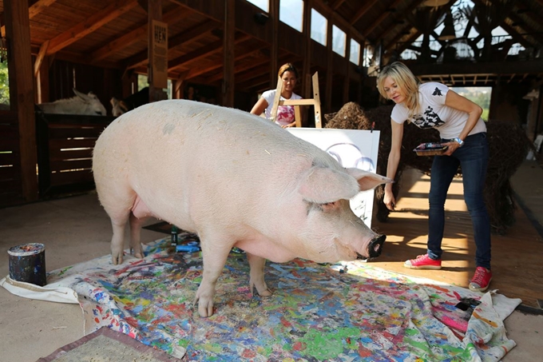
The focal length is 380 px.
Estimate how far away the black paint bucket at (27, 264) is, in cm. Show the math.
Opposite edges: (30, 242), (30, 283)
Physical size ≈ 25.5 cm
Size in the image = 283 - 242 = 41 px
Distance from the camera = focal length · physical size / size in the image = 380 · 25.5 / 41 = 236.3 cm
